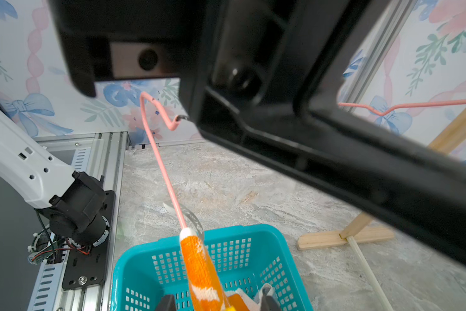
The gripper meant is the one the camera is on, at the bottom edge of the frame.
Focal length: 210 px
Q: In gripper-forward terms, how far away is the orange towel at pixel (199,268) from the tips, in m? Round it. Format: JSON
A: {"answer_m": 0.03}
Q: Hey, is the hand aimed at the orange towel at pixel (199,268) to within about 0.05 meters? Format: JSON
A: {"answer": true}
